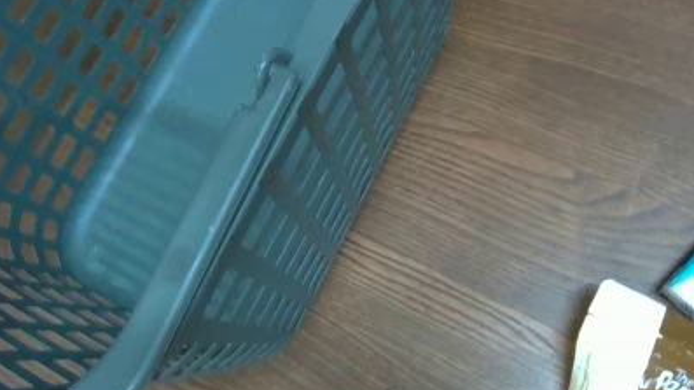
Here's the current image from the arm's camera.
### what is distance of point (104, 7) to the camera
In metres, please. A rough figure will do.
Looks like 0.45 metres.

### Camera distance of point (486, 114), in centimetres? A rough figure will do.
48 centimetres from the camera.

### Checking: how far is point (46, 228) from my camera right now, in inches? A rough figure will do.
18 inches from the camera.

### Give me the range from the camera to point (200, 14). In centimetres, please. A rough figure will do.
The depth is 53 centimetres.

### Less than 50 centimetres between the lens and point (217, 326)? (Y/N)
Y

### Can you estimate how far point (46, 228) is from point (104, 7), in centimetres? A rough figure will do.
About 18 centimetres.

